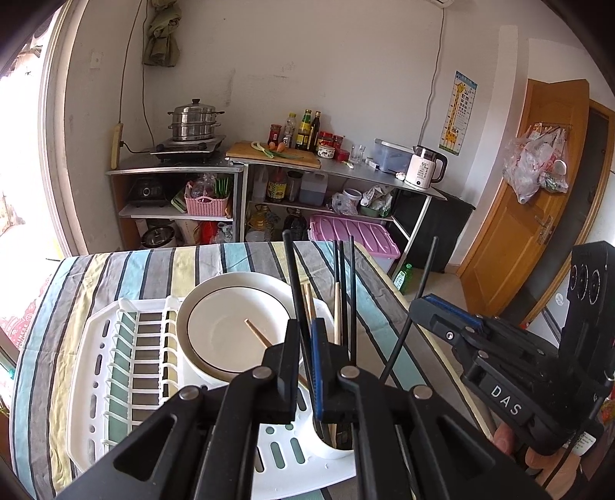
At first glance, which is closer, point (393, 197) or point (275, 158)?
point (275, 158)

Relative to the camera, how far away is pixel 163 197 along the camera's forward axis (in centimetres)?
105.7

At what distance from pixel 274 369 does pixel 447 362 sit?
0.38 meters

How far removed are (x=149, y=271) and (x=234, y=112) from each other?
1.22 m

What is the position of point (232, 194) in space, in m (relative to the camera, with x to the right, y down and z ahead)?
(-0.352, -0.348, 1.102)

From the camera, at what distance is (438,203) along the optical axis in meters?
1.48

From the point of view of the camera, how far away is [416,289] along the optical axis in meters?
1.60

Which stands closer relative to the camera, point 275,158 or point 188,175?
point 275,158

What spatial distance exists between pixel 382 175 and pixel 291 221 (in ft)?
2.17

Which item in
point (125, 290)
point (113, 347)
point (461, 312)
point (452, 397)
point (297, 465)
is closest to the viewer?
point (461, 312)

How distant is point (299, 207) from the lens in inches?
56.13

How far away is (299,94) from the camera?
1141 millimetres

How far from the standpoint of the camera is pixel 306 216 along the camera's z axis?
1548mm

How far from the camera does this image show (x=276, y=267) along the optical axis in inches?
17.48

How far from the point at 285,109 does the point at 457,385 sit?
1478mm

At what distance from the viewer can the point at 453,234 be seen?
1.64 m

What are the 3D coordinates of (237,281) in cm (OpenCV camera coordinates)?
(-8.4, 2.2, 29.0)

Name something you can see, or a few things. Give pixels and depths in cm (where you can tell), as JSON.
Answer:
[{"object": "thin black chopstick", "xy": [292, 269]}, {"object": "white drying rack", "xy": [104, 346]}, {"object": "tilted black chopstick", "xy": [429, 265]}, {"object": "striped tablecloth", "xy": [127, 273], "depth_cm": 35.0}, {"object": "white utensil cup", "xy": [338, 452], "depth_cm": 16.1}]
